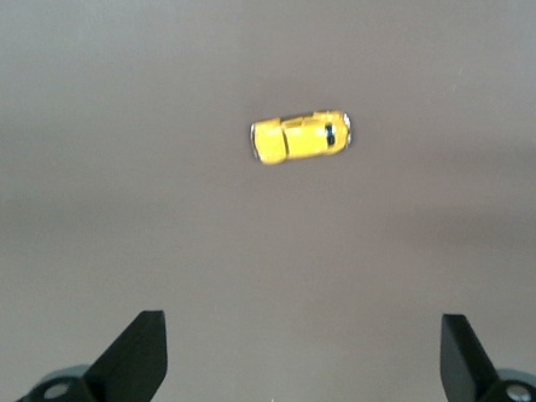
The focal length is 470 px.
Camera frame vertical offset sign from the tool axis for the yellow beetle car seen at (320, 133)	up
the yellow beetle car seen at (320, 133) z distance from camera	20.1 inches
